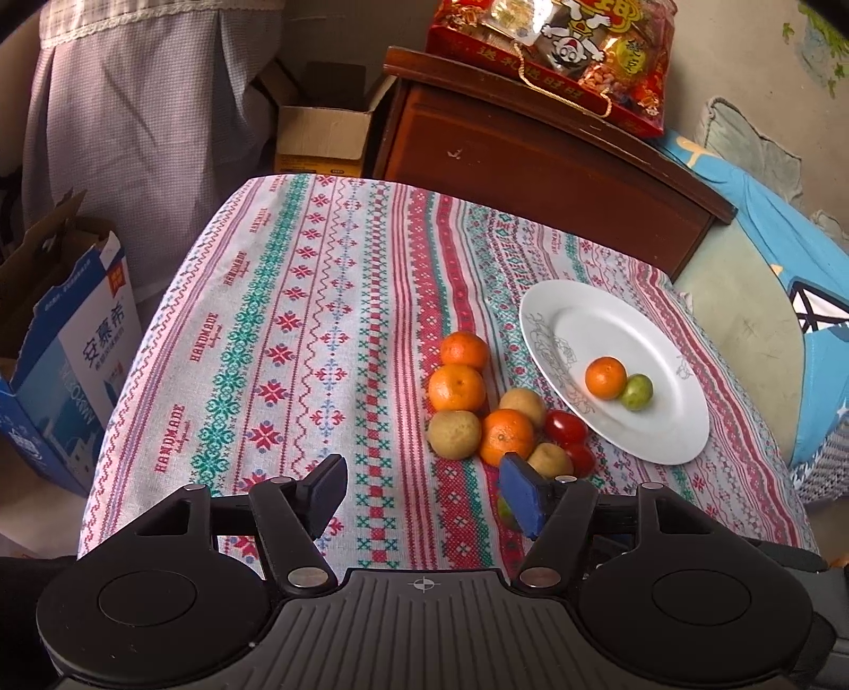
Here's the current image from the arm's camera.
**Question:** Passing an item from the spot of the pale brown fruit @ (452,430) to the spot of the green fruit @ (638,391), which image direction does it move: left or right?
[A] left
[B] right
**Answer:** B

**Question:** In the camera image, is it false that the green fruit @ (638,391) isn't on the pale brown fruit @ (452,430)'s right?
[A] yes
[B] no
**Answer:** A

